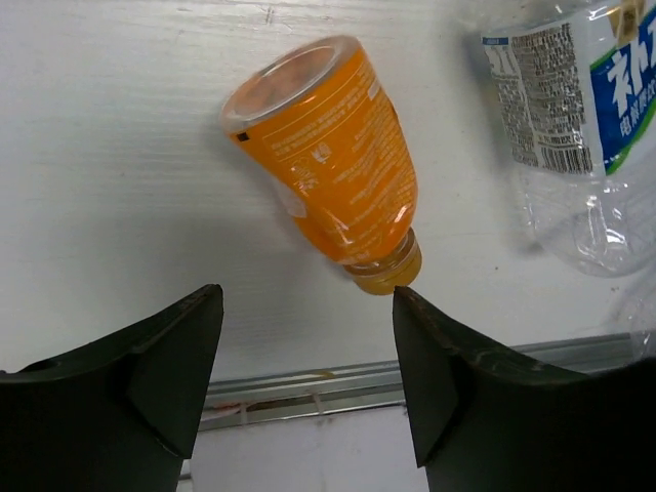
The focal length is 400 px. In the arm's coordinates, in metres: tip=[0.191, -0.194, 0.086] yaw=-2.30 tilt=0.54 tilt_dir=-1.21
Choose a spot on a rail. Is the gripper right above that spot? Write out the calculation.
Rail: at (308, 381)
Where the gripper would land: (274, 226)
Error right in the picture ~ 0.016 m
Error up in the picture ~ -0.113 m
Picture right, in the arm's axes = (cos(yaw), sin(yaw)) = (cos(-2.30), sin(-2.30)) = (-0.666, -0.746)
Picture up, in the arm's axes = (-sin(yaw), cos(yaw)) = (0.746, -0.666)
Move = error right * picture right + error up * picture up = 0.016 * (-0.666, -0.746) + (-0.113) * (0.746, -0.666) = (-0.095, 0.063) m
New position = tip + move = (0.191, -0.194) + (-0.095, 0.063) = (0.096, -0.131) m
Distance to move = sqrt((-0.095)**2 + 0.063**2) = 0.114 m
Lined up (within 0.02 m)? 0.114 >= 0.02, so no
